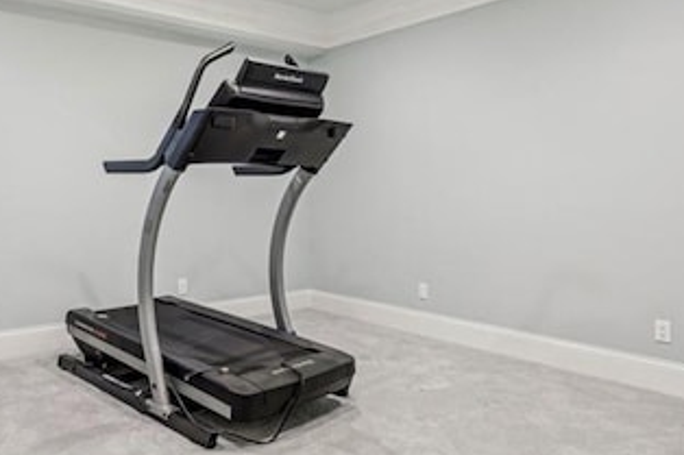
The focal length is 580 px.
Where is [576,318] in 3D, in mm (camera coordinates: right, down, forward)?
(1323, 524, 3808)

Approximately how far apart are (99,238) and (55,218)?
346 millimetres

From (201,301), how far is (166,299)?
55 cm

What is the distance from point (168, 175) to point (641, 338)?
2704mm

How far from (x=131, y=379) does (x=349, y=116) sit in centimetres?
283

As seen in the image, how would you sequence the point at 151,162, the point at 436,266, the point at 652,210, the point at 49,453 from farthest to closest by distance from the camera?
the point at 436,266
the point at 652,210
the point at 151,162
the point at 49,453

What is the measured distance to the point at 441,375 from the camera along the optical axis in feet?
11.8

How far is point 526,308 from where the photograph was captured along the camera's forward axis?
4.01 m

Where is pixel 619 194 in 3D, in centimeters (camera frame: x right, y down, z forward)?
(150, -20, 363)

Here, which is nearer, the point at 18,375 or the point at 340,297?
the point at 18,375

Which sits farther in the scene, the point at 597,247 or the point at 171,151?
the point at 597,247

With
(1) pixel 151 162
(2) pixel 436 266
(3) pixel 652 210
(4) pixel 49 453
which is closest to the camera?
(4) pixel 49 453

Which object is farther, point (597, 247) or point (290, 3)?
point (290, 3)

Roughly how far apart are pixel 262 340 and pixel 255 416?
0.73 meters

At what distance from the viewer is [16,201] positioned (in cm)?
341

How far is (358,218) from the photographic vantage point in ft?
16.1

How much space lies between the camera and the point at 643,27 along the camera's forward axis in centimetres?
351

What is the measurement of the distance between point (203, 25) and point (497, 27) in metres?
2.03

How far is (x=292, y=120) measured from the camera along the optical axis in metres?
2.78

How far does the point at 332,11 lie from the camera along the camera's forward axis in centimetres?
486

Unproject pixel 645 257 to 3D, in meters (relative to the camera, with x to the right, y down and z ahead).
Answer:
(1.59, 0.15, 3.56)

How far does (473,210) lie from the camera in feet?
13.9

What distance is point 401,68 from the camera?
4.59 meters
